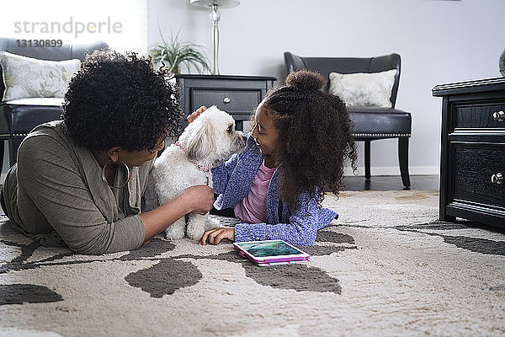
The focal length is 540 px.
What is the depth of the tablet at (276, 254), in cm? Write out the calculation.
Opposite edges: (233, 243), (309, 259)
Physical size: about 22.3 cm
Apparent size = sqrt((309 - 233)^2 + (259 - 243)^2) = 78 px
Depth = focal length * physical size / apparent size = 540 * 22.3 / 78 = 154.4 cm
